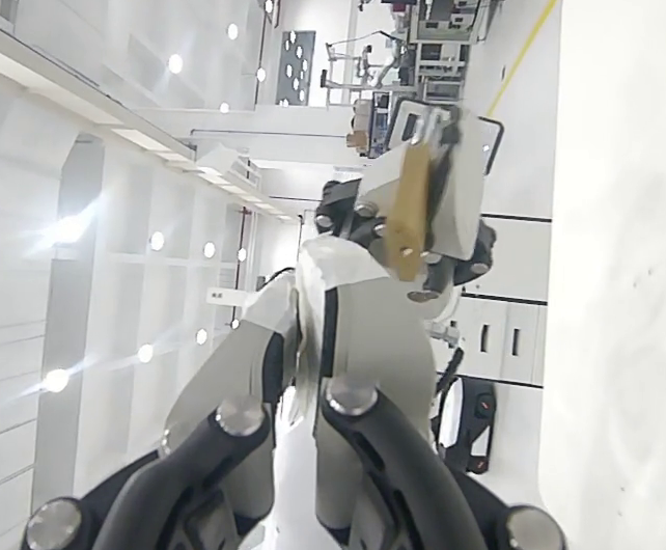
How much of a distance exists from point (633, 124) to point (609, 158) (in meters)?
0.050

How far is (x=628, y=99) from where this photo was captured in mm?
459

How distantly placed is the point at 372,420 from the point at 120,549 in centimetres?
5.1

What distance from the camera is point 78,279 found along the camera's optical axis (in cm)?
504.7

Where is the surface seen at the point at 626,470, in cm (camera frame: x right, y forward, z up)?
(23.5, 42.3, -15.6)

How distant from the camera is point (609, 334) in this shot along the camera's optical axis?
46.9cm

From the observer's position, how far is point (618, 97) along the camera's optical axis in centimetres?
47.5

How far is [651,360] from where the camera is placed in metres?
0.396

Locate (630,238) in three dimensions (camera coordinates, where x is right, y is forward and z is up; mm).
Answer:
(248, 443, 32)

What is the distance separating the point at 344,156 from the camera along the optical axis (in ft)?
22.029

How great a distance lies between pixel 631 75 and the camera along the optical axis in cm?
45.5

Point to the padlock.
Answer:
(412, 214)

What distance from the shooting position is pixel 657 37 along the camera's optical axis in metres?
0.408
